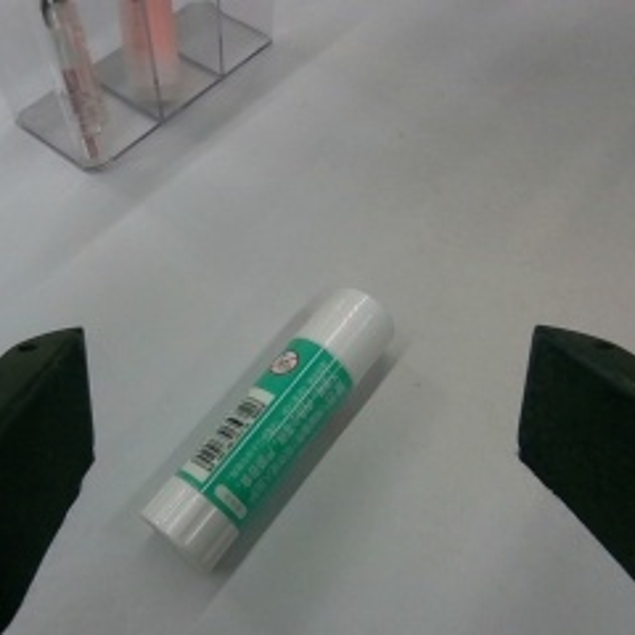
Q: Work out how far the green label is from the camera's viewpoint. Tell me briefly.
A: 6.6 inches from the camera.
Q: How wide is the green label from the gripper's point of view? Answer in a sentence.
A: I'd estimate 0.8 inches.
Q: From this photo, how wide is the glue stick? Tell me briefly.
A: Somewhere near 0.9 inches.
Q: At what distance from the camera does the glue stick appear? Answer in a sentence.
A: Its depth is about 6.0 inches.
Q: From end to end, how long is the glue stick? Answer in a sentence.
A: It's about 3.7 inches long.
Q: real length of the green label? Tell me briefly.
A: Best guess, 2.2 inches.
